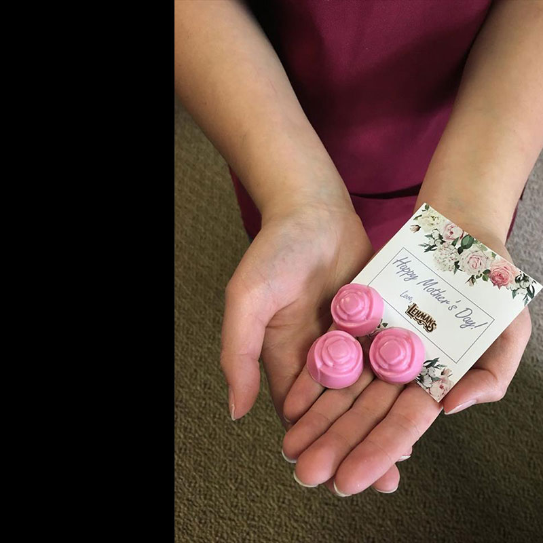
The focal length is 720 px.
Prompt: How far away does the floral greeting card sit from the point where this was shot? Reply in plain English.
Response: 424 mm, roughly.

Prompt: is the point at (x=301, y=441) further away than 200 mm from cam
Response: Yes

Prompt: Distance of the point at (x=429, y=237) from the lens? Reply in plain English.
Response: I'd say 435 mm.

